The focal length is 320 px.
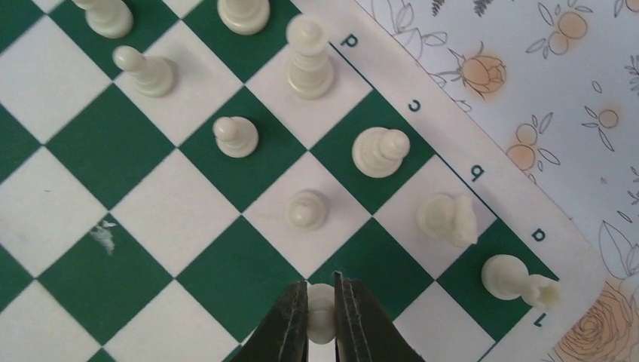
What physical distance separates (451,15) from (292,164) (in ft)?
0.302

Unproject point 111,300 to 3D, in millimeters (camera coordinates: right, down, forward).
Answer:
(-83, 46, 126)

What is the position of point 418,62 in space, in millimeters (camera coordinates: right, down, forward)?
(41, -51, 134)

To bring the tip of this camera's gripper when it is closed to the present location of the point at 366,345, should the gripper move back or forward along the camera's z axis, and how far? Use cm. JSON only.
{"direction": "back", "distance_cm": 3.7}

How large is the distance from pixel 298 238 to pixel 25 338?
4.39 inches

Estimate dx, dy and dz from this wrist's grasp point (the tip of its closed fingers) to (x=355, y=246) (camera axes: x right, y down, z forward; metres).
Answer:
(0.012, -0.009, 0.035)

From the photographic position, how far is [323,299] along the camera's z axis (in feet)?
0.327

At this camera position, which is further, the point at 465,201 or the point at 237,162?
the point at 237,162

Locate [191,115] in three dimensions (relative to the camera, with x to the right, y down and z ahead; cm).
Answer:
(-5.2, -2.8, 12.9)

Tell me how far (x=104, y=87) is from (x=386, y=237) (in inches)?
5.05

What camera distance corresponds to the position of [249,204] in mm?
129

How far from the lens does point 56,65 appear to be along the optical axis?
0.418 ft

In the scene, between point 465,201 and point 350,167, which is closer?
point 465,201

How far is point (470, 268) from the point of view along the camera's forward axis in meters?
0.132

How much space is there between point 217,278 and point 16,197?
0.085m

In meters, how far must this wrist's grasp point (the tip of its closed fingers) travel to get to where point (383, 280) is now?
0.043

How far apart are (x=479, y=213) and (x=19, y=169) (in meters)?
0.185

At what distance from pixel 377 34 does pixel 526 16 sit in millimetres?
66

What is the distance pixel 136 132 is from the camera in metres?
0.128

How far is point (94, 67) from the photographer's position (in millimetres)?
128

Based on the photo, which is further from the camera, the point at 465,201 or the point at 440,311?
the point at 440,311

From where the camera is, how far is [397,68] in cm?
13.3

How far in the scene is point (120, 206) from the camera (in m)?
0.127

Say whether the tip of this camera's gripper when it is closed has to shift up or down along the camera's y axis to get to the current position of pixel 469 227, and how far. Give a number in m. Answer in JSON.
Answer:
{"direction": "up", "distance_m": 0.020}

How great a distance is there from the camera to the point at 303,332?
77 mm
